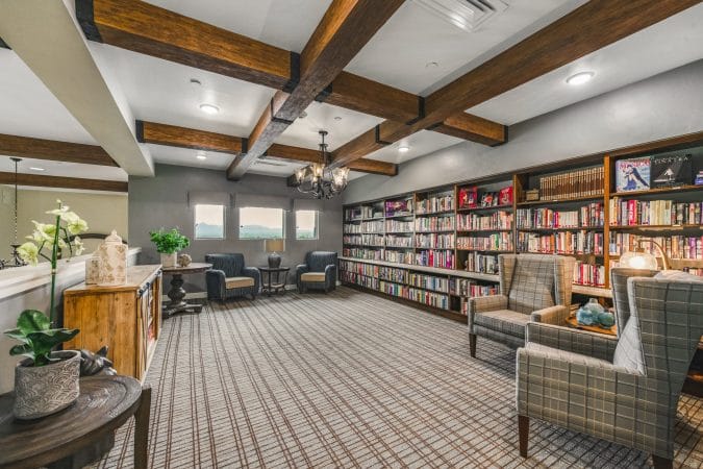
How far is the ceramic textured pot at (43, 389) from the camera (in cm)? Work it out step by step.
Endpoints: (53, 352), (53, 414)
Real span ≈ 21.5 cm
Span in pixels = 414 - 352 = 62 px
Focal length ≈ 290 px
Distance from the camera = focal length · real span / span in pixels = 290 · 21.5 / 62 = 100.6 cm
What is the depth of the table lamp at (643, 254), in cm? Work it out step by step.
Endpoints: (618, 262), (669, 264)
Real span ≈ 37.9 cm
Span in pixels = √((669 - 618)² + (264 - 262)²) = 51 px
Distance from the camera = focal length · real span / span in pixels = 290 · 37.9 / 51 = 215.5 cm
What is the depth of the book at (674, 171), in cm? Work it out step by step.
Endpoints: (650, 171), (692, 171)
Real span ≈ 36.2 cm
Span in pixels = 692 - 650 = 42 px
Distance from the camera = focal length · real span / span in pixels = 290 · 36.2 / 42 = 250.0 cm
